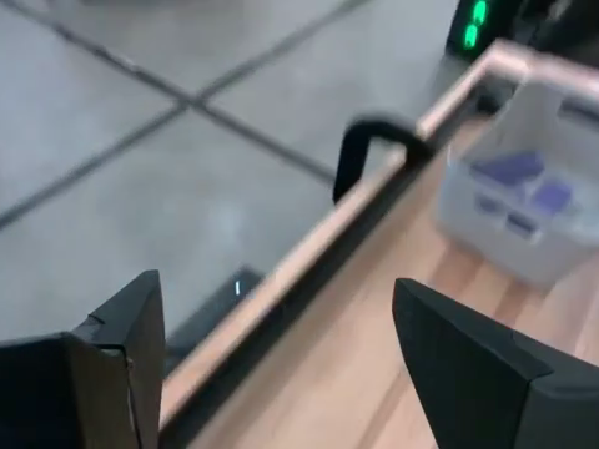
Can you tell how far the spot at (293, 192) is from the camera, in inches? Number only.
62.7

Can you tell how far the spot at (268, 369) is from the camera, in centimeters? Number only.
30.0

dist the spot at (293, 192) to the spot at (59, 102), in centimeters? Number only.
130.6

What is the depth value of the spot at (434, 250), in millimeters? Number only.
377

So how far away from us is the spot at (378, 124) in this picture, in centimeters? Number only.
43.1

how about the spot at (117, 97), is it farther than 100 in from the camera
No

